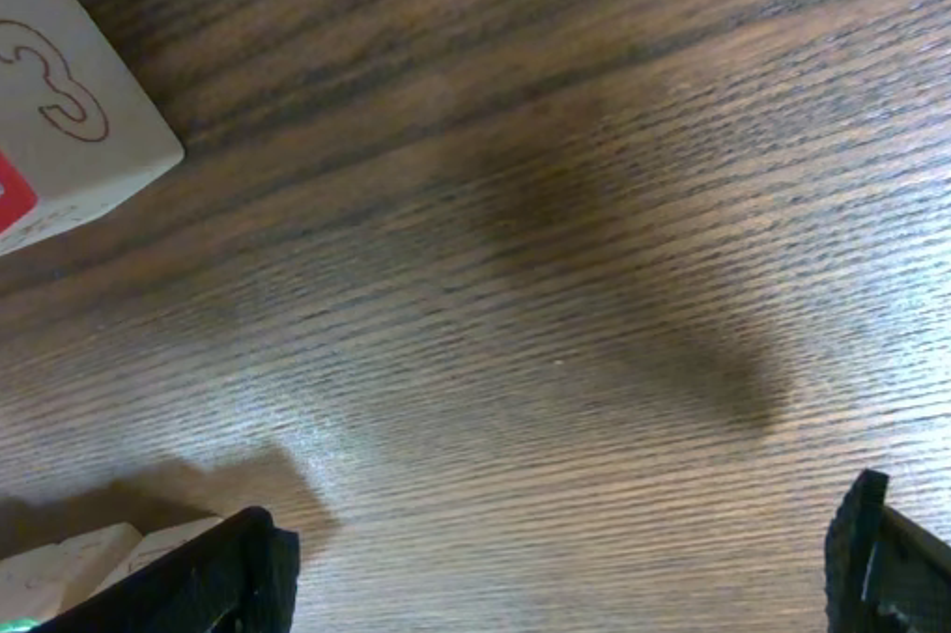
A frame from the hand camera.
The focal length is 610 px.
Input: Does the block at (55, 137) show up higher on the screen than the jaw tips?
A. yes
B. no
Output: A. yes
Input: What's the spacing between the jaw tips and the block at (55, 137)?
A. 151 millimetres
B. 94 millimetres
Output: B. 94 millimetres
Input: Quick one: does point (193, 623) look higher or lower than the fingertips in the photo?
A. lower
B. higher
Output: A. lower
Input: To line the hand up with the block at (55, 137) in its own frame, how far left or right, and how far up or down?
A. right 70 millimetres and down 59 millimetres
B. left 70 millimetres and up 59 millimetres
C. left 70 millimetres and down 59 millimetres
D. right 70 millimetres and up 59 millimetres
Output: B. left 70 millimetres and up 59 millimetres
